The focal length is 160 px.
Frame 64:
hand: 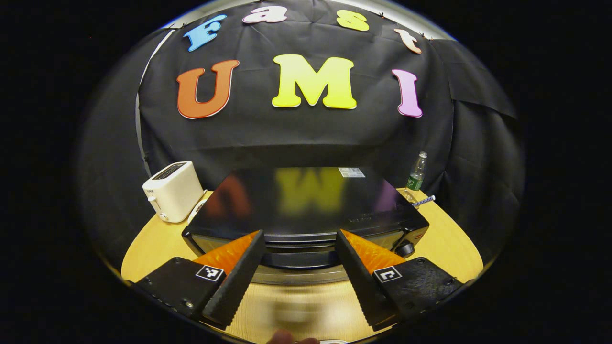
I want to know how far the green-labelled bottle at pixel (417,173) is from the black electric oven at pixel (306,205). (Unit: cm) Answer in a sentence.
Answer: The distance of the green-labelled bottle at pixel (417,173) from the black electric oven at pixel (306,205) is about 41.3 centimetres.
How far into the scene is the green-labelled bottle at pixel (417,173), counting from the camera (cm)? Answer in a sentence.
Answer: Judging by eye, the green-labelled bottle at pixel (417,173) is 38.8 centimetres from the camera.
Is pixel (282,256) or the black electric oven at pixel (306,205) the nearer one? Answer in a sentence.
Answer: Depth-wise, of pixel (282,256) and the black electric oven at pixel (306,205), the nearer is pixel (282,256).
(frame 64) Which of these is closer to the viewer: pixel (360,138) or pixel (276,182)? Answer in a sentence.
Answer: Between pixel (360,138) and pixel (276,182), the one more in the foreground is pixel (276,182).
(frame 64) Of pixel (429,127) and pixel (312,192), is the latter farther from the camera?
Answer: no
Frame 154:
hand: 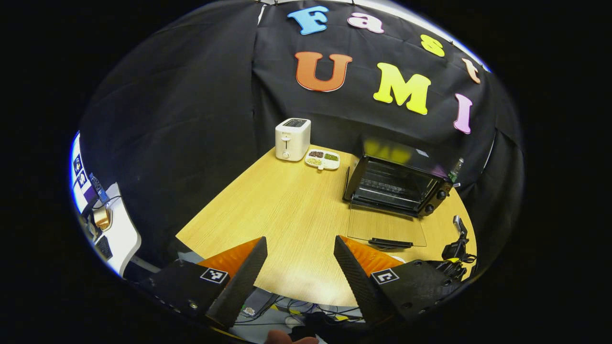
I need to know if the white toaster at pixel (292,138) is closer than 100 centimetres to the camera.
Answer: yes
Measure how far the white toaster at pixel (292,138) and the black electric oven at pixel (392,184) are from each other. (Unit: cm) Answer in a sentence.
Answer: The 3D distance between the white toaster at pixel (292,138) and the black electric oven at pixel (392,184) comes to 40.2 centimetres.
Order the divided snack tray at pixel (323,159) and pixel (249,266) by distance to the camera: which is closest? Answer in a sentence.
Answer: Looking at the divided snack tray at pixel (323,159) and pixel (249,266), the camera sits closer to pixel (249,266).
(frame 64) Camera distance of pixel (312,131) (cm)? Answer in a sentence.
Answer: Looking through the camera, pixel (312,131) is about 58.5 centimetres away.
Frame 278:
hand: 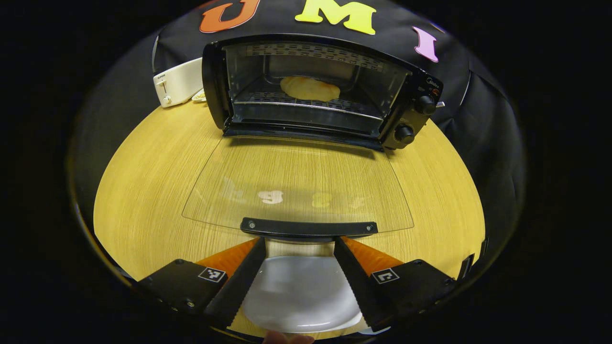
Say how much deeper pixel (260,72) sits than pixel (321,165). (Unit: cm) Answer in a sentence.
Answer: The depth offset of pixel (260,72) relative to pixel (321,165) is 3.8 centimetres.
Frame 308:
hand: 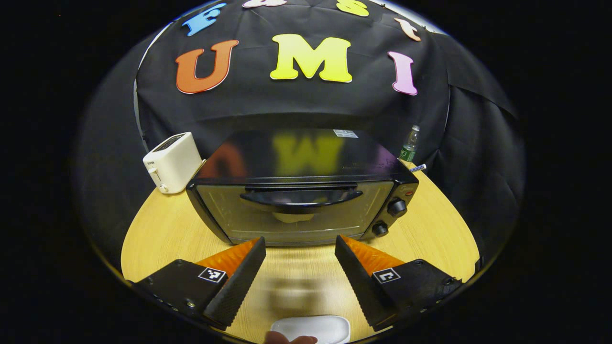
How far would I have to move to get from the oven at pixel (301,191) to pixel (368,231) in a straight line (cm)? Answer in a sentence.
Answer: distance from the oven at pixel (301,191) to pixel (368,231) is roughly 16.8 centimetres
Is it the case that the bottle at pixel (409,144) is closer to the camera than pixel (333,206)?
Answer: no
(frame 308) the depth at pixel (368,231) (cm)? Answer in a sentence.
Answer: Pixel (368,231) has a depth from the camera of 23.6 centimetres.
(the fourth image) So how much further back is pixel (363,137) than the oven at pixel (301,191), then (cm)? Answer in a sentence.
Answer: The depth offset of pixel (363,137) relative to the oven at pixel (301,191) is 12.3 centimetres.
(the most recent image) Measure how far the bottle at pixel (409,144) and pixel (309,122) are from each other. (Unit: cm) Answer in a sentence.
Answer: A string stretched from the bottle at pixel (409,144) to pixel (309,122) would measure 39.9 centimetres.
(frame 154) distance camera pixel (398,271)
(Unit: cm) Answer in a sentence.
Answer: The depth of pixel (398,271) is 6.4 centimetres.
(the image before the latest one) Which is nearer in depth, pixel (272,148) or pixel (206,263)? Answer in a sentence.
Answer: From the camera's viewpoint, the closer of pixel (272,148) and pixel (206,263) is pixel (206,263).
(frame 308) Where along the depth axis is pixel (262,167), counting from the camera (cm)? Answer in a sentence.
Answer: Pixel (262,167) sits 17.6 centimetres from the camera.
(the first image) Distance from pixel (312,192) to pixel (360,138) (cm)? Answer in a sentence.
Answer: Pixel (360,138) and pixel (312,192) are 50.5 centimetres apart.
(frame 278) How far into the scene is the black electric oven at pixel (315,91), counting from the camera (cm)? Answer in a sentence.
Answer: The z-distance from the camera to the black electric oven at pixel (315,91) is 18.9 centimetres.
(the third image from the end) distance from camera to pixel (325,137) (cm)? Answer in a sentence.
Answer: The depth of pixel (325,137) is 83.5 centimetres.
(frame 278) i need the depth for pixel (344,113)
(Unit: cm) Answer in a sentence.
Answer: Pixel (344,113) is at a depth of 20.0 centimetres.
